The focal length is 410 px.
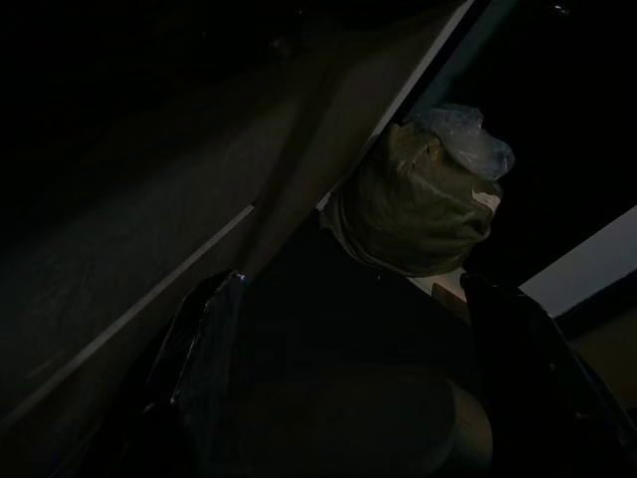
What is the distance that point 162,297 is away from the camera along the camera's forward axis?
0.363 m

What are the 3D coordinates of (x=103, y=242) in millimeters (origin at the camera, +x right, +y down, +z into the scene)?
(-105, 4, 191)

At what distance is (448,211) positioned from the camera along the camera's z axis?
3.697 feet

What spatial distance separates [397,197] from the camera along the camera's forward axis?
114.4cm

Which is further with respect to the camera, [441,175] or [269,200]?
[441,175]

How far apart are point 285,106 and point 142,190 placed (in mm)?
157

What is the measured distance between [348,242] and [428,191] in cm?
28.8

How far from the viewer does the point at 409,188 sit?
44.22 inches

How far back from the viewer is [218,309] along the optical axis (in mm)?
91

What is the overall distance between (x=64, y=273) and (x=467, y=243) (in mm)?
1184

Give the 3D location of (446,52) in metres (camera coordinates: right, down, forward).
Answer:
(0.365, -0.536, 1.177)

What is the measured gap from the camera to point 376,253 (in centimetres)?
123.8

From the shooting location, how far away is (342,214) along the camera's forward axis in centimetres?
126.0

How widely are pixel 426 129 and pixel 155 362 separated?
49.23 inches

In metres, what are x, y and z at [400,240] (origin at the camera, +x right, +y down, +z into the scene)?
(0.232, 0.017, 1.191)

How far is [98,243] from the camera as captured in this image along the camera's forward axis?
7.35 inches

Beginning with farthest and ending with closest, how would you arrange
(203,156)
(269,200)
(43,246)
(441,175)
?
1. (441,175)
2. (269,200)
3. (203,156)
4. (43,246)

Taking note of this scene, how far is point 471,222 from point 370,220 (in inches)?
11.69

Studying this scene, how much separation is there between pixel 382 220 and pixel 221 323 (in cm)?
109.9

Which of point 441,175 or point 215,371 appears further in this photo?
point 441,175

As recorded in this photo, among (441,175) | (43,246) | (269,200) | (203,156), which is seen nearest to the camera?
(43,246)

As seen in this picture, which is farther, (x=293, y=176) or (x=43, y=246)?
(x=293, y=176)

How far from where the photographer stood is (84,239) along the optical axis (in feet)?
0.567
